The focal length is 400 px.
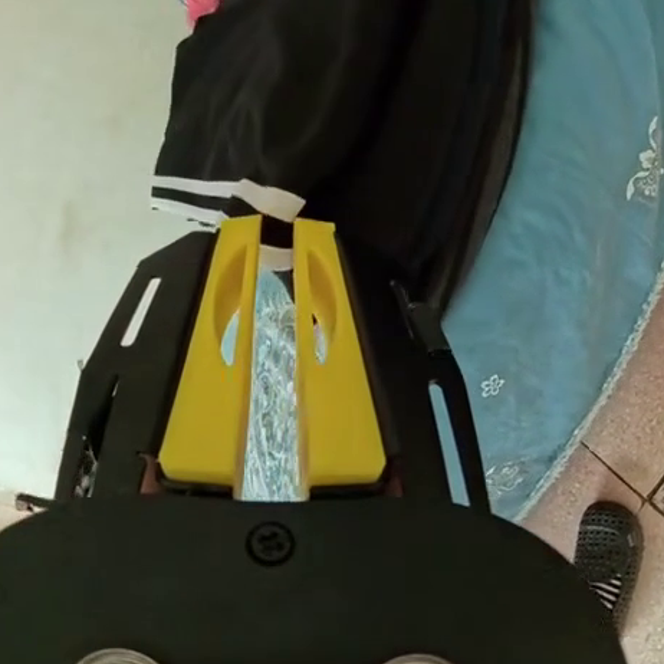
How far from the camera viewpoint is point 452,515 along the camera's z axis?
5.8 cm

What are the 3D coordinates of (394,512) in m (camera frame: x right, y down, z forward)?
(0.010, 0.027, 0.058)

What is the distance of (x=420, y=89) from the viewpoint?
0.192 metres

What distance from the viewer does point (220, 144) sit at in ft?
0.894

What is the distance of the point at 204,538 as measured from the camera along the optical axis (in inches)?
2.02

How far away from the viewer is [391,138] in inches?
8.13

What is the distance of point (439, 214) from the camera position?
236 millimetres

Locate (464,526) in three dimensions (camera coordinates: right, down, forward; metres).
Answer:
(0.020, 0.029, 0.057)

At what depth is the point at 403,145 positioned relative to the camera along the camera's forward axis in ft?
0.681

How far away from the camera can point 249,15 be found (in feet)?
0.849

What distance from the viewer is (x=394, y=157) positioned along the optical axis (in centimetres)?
21.1
